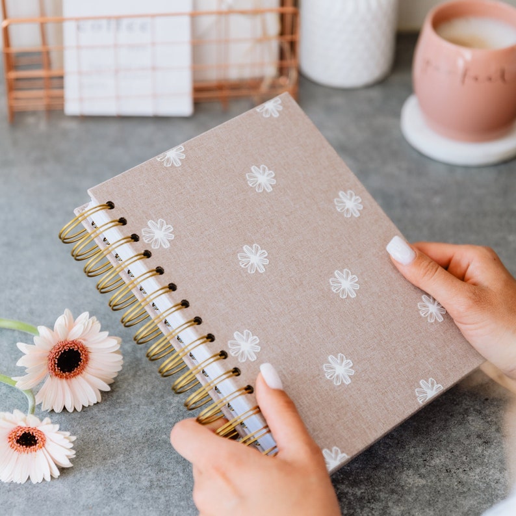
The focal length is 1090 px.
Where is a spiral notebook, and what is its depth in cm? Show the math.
Location: (268, 282)
Edges: (119, 175), (424, 402)
Size in the image = sqrt((424 - 119)^2 + (402 - 175)^2) = 380 px
Physical size: about 23.9 cm
Distance = focal length * physical size / size in the image = 1090 * 23.9 / 380 = 68.6 cm
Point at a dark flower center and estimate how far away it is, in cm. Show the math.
Location: (67, 359)
Edges: (49, 371), (86, 348)
Size in the image = sqrt((86 - 49)^2 + (371 - 348)^2) = 44 px
Physical size: about 2.9 cm
Distance = focal length * physical size / size in the image = 1090 * 2.9 / 44 = 71.8 cm
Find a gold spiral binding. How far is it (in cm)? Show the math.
Location: (153, 327)
Edges: (75, 218), (264, 454)
Size in the image = sqrt((264 - 75)^2 + (454 - 218)^2) = 302 px
Physical size: about 18.9 cm
Distance = focal length * physical size / size in the image = 1090 * 18.9 / 302 = 68.2 cm
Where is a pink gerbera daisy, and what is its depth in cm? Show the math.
Location: (70, 362)
Edges: (21, 388), (117, 336)
Size in the image = sqrt((117 - 21)^2 + (388 - 336)^2) = 109 px
Physical size: about 7.1 cm
Distance = focal length * physical size / size in the image = 1090 * 7.1 / 109 = 71.0 cm
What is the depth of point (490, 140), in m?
0.944
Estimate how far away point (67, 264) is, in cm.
82.7
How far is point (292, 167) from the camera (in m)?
0.720
